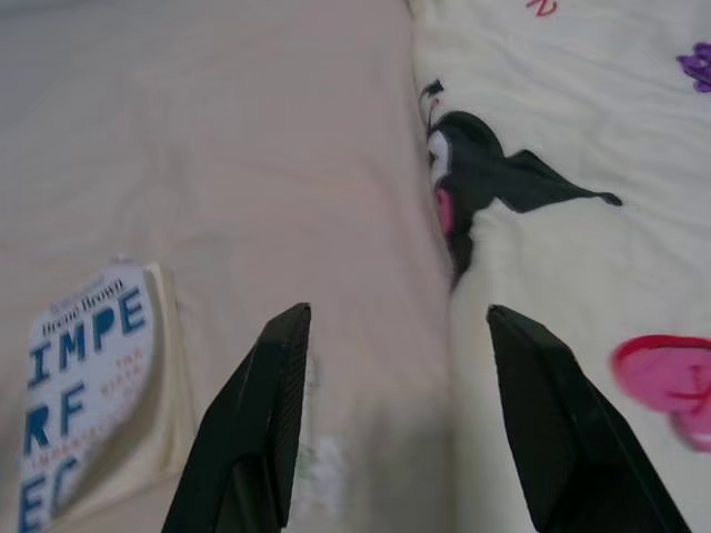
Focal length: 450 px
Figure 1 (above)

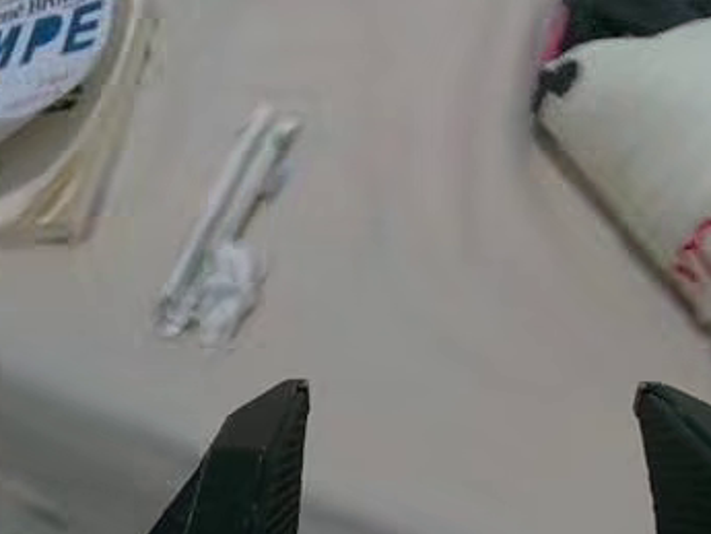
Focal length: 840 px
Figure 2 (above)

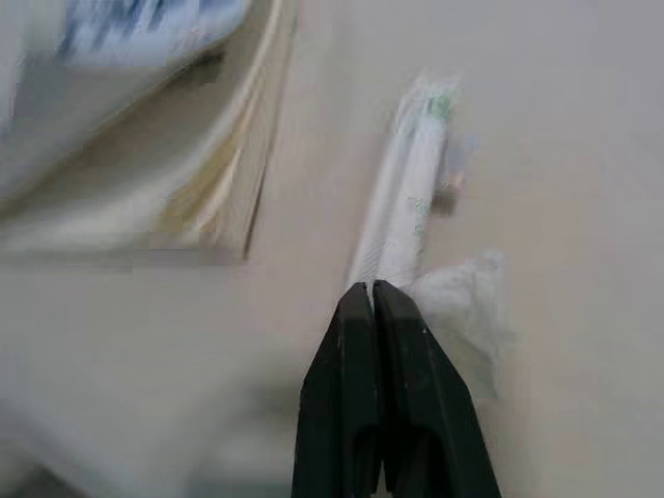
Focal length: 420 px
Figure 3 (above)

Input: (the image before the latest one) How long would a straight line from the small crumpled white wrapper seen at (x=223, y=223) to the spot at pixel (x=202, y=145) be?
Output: 6.8 cm
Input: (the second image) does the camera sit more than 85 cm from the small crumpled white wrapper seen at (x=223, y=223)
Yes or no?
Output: no
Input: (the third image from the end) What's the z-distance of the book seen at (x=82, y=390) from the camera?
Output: 37.6 cm
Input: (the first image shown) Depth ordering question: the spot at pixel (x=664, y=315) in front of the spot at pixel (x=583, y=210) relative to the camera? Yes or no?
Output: yes
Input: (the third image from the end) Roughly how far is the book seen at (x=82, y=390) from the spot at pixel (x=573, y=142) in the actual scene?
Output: 45.8 cm
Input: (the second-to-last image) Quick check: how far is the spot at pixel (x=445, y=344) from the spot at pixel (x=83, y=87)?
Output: 27.5 cm
